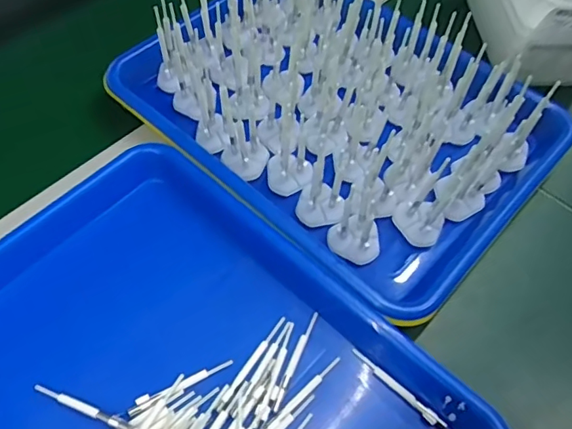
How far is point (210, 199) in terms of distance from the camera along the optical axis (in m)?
0.376

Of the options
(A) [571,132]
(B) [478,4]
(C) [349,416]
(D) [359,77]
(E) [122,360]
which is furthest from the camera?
(B) [478,4]

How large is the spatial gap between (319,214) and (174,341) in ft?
0.456

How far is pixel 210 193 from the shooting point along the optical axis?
1.232ft

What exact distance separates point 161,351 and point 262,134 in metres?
0.185

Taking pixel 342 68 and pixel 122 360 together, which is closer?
pixel 122 360

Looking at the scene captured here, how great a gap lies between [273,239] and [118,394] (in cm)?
14.8

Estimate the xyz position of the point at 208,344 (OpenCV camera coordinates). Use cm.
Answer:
(-5.4, 9.1, 35.6)

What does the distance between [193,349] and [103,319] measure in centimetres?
7.1

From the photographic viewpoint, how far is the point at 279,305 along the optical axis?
1.167ft

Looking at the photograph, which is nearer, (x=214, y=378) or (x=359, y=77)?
(x=214, y=378)

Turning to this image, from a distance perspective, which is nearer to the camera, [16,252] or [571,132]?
[16,252]

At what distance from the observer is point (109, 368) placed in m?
0.348

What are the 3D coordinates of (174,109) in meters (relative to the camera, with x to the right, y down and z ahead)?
(-0.096, -0.090, 0.432)

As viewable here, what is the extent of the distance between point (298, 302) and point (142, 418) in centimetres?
12.3

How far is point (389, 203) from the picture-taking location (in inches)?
15.11

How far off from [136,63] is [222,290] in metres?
0.223

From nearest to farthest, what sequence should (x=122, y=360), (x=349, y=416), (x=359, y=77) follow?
(x=349, y=416), (x=122, y=360), (x=359, y=77)

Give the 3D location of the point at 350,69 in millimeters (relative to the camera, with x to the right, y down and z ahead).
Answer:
(56, -127, 447)

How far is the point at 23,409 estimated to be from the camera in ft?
1.044

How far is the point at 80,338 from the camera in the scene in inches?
14.07

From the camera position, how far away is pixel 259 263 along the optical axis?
365 mm

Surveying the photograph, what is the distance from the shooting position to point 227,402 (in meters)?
0.314
